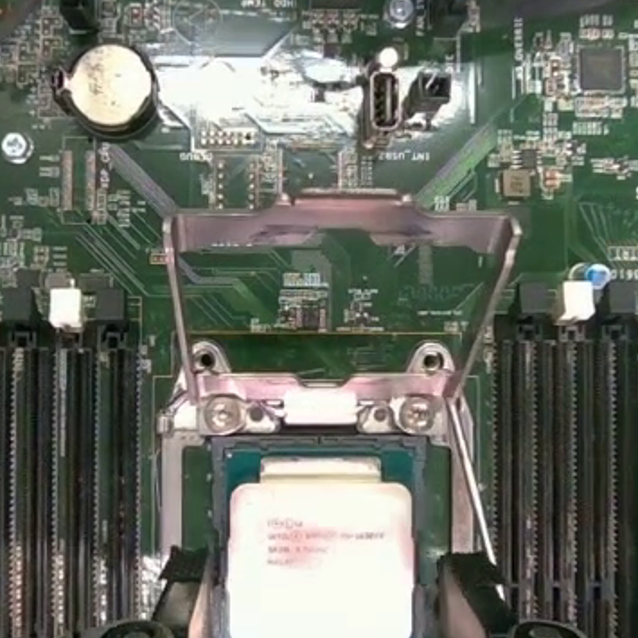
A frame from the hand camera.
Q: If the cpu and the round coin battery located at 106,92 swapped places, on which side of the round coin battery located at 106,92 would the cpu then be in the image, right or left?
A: Left.
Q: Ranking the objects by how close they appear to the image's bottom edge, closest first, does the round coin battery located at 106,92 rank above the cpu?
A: No.
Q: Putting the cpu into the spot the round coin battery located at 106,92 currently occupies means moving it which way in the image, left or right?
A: Left.
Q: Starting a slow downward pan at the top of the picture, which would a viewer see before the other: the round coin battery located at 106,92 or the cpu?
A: The round coin battery.
